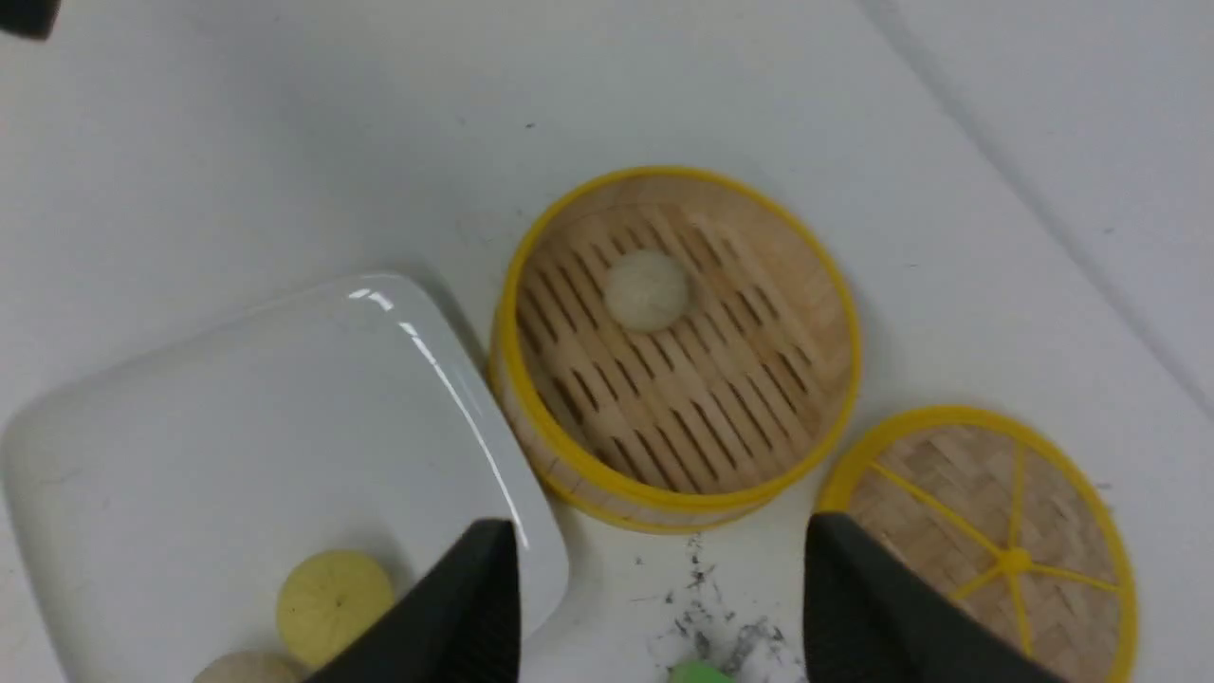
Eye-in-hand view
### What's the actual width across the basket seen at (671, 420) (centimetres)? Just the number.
22.8

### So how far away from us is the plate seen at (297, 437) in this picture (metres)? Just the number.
0.487

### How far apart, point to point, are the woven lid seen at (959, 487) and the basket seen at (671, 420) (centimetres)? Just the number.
18.9

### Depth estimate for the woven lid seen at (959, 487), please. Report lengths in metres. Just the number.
0.544

